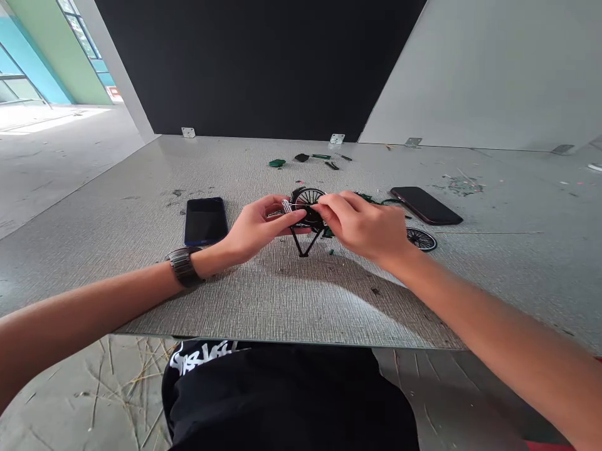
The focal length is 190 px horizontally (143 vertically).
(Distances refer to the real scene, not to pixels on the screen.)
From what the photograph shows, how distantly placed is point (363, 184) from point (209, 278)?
0.461 metres

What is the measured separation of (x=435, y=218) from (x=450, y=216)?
37 mm

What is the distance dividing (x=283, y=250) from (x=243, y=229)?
0.363 ft

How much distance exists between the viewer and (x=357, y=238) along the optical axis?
25.1 cm

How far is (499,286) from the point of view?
1.158ft

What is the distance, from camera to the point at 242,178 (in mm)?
475

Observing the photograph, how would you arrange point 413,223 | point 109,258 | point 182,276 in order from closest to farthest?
point 182,276
point 109,258
point 413,223

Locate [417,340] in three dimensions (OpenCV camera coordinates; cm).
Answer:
(12.9, 17.5, 25.9)

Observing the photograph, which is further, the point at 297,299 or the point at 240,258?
the point at 297,299

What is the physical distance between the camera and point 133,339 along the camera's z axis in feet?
2.326

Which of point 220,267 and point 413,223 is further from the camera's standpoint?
point 413,223

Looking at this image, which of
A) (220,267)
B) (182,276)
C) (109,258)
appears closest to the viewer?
(182,276)

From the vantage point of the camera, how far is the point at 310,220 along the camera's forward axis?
29.6 cm

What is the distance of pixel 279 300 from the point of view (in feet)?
0.844

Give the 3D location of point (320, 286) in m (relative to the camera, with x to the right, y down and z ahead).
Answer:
(0.023, 0.112, 0.284)

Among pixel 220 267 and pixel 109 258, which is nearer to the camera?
pixel 220 267

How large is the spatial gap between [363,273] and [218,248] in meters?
0.220

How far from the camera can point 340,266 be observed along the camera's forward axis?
0.320 metres

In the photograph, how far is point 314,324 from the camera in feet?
0.799

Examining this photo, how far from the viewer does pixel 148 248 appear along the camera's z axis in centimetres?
27.6

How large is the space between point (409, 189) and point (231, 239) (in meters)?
0.466

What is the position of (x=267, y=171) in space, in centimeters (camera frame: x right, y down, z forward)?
(-9.4, -19.5, 52.1)

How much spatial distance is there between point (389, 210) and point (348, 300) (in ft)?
0.533
